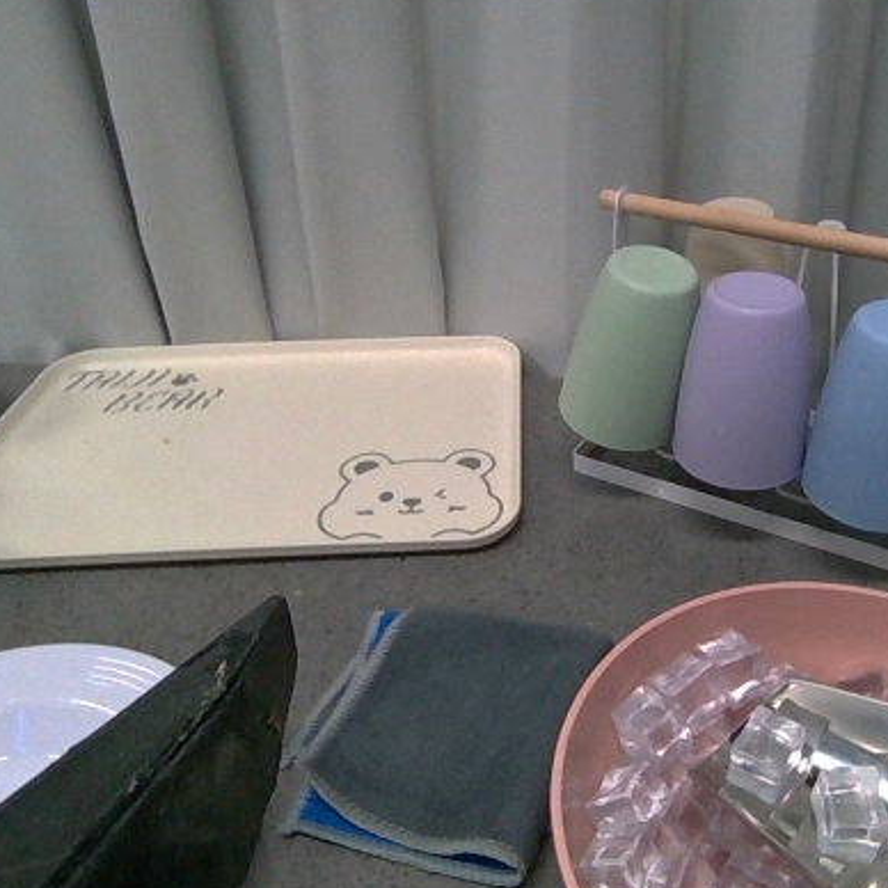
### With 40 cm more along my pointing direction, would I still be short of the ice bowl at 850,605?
no

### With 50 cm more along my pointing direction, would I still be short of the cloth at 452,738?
no

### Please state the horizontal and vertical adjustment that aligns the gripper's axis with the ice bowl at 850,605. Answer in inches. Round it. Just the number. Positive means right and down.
(4, 7)

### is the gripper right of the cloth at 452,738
yes

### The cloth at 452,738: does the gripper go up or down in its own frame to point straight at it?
down

